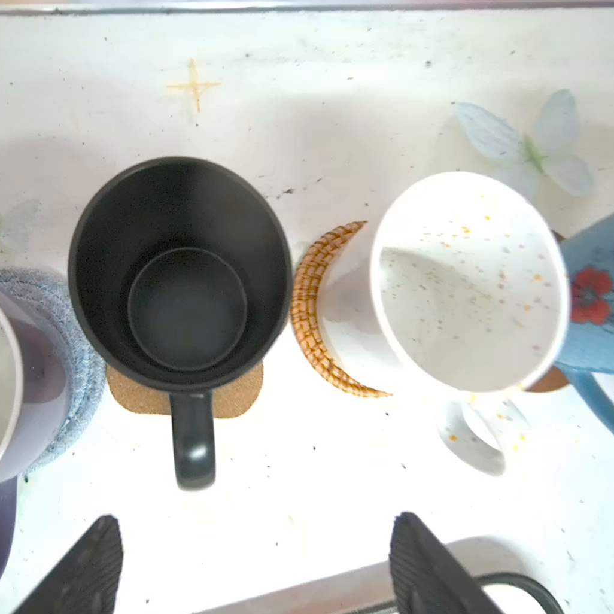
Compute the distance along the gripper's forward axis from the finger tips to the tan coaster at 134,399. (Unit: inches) ~4.9 inches
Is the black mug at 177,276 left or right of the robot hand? Left
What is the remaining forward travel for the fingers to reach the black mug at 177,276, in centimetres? ~16.0 centimetres
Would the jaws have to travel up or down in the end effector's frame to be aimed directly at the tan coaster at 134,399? Down
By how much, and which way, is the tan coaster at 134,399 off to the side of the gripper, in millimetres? Left 69 millimetres
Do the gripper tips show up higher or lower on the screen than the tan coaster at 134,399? Lower
